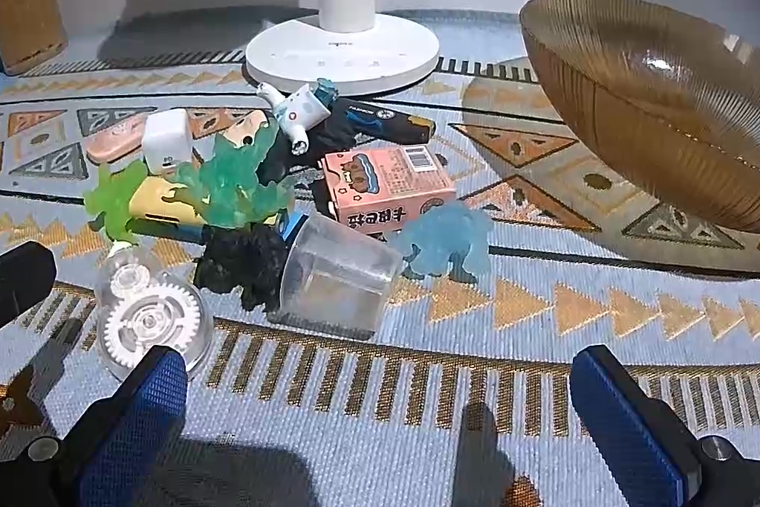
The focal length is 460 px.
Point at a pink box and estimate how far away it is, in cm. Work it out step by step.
Location: (380, 189)
Endpoints: (330, 197), (449, 177)
Apparent size = √((449 - 330)² + (197 - 177)²) = 121 px
Actual size ≈ 5.6 cm
Distance = focal length × actual size / apparent size = 460 × 5.6 / 121 = 21.3 cm
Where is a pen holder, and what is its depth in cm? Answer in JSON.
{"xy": [21, 7], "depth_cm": 36.9}
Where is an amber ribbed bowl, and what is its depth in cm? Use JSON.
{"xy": [689, 111], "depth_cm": 30.6}
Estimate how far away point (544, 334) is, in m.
0.170
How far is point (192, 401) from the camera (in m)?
0.148
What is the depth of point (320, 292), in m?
0.171
